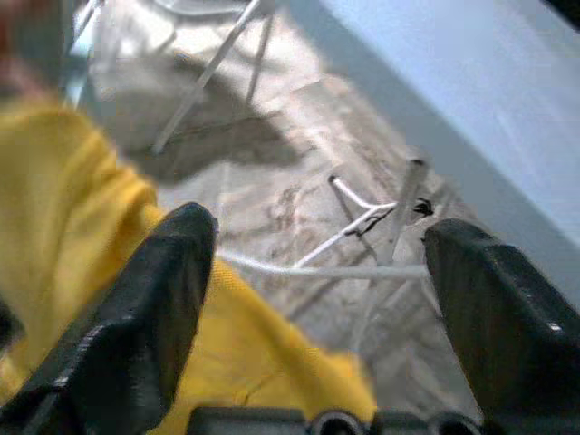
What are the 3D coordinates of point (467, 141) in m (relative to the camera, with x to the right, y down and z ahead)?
(0.139, -0.057, 0.286)

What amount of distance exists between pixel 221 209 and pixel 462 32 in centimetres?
75.1

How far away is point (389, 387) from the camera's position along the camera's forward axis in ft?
3.113

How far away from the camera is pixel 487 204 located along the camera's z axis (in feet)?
0.957

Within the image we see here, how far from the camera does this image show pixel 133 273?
6.5 cm

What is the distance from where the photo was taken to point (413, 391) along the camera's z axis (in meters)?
0.972

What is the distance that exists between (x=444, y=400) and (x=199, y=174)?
927 millimetres

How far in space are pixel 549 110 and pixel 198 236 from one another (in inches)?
18.07

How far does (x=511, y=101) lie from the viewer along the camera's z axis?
1.199 feet

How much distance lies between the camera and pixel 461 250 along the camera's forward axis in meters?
0.083

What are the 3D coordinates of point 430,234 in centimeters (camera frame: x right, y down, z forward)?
(4.0, 0.5, 10.3)

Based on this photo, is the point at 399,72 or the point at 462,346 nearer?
the point at 462,346

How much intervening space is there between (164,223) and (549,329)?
78mm

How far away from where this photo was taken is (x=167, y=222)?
0.086 m

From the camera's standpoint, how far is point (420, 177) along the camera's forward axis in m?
0.610

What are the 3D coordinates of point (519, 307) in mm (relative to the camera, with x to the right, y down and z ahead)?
(40, 16, 64)

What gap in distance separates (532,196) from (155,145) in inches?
37.53

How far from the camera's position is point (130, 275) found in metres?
0.065

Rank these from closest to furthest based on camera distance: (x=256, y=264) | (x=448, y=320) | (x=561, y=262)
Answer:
(x=448, y=320) < (x=561, y=262) < (x=256, y=264)

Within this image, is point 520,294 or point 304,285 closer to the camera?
point 520,294

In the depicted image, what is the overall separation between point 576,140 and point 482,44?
150mm

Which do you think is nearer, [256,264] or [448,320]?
[448,320]

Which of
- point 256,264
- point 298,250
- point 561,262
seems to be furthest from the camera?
point 298,250
